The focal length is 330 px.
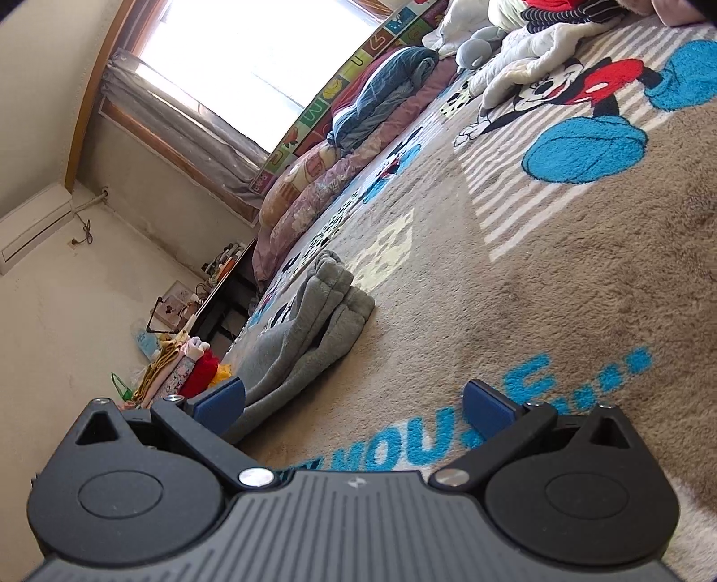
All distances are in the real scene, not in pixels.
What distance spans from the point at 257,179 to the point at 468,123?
162.8 centimetres

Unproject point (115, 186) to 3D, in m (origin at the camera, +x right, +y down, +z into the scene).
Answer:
(-1.876, -0.918, 2.021)

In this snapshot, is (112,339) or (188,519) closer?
(188,519)

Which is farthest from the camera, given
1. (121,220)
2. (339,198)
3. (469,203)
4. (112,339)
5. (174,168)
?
(121,220)

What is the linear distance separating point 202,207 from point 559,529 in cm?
240.4

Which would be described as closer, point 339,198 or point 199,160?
point 339,198

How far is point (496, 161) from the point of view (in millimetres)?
279

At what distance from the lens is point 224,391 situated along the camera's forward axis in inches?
4.51

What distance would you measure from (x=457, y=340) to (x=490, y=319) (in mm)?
24

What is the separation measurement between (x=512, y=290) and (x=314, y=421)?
0.183 meters

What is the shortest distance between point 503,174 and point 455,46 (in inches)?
42.16

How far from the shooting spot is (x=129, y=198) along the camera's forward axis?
207.9cm

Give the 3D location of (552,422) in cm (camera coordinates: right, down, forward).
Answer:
(5.1, 3.1, 7.2)

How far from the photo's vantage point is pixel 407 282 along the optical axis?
11.13 inches

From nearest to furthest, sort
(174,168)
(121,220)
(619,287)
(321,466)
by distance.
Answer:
(619,287) < (321,466) < (174,168) < (121,220)

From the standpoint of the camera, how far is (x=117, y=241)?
6.765 ft

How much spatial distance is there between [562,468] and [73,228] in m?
2.847

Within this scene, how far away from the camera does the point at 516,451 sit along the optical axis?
63 mm

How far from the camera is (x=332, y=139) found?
4.192 ft

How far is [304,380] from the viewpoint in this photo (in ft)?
0.931

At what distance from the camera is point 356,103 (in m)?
1.227

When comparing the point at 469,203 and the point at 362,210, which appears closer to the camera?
the point at 469,203

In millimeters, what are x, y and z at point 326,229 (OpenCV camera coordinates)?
(-85, -219, 991)
